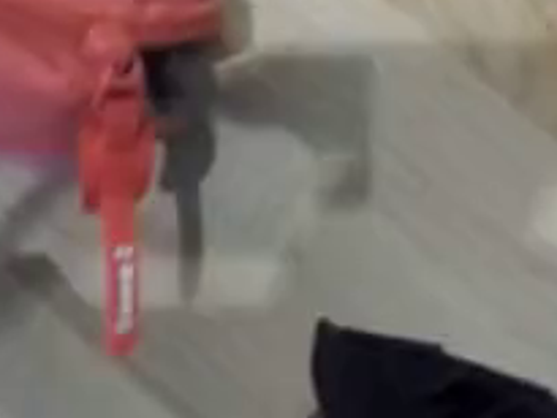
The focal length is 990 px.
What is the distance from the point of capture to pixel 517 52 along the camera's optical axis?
1.001 feet

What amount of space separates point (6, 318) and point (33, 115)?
0.099m

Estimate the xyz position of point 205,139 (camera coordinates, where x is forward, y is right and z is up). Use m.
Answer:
(0.306, -0.023, 0.021)

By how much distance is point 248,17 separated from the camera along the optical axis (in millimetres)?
302

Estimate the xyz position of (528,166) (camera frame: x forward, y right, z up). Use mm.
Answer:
(308, 70, 11)

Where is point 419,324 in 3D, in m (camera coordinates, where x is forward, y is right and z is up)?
(0.313, 0.041, -0.035)

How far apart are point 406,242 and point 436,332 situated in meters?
0.029

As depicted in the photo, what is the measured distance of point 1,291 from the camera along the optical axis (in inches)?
12.20

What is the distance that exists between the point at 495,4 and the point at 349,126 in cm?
5.2

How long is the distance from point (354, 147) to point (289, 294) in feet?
0.158

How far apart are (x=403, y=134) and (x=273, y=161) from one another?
0.125 ft

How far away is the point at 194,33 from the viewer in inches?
9.49

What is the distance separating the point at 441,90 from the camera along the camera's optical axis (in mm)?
306

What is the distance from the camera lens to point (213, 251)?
0.310 meters

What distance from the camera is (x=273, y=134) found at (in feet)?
1.004

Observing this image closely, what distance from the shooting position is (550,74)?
0.306 metres

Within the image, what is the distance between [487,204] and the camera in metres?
0.309

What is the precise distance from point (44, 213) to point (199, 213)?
4.9cm
